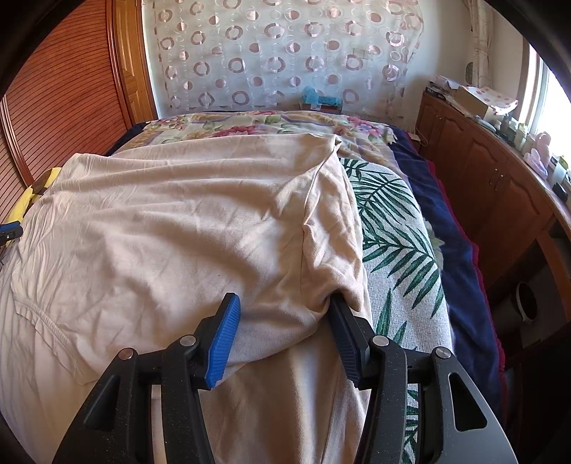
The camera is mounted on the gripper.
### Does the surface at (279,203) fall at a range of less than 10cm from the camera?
nope

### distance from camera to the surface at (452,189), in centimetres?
112.5cm from the camera.

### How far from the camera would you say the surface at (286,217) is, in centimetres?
That's 17.7cm.

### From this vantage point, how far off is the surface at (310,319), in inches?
Close to 4.5in.

